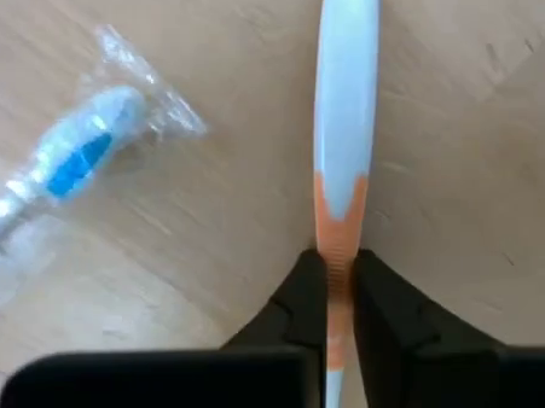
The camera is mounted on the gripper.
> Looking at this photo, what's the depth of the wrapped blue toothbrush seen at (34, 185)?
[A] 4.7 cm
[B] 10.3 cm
B
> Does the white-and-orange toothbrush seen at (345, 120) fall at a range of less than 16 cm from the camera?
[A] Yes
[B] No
A
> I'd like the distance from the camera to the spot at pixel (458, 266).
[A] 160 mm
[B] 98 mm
B
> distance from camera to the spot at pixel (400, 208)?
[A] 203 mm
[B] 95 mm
B
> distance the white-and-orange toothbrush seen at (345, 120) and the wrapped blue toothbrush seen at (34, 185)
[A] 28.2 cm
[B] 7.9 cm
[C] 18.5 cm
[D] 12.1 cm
B
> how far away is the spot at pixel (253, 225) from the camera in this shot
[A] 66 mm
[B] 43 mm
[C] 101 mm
C
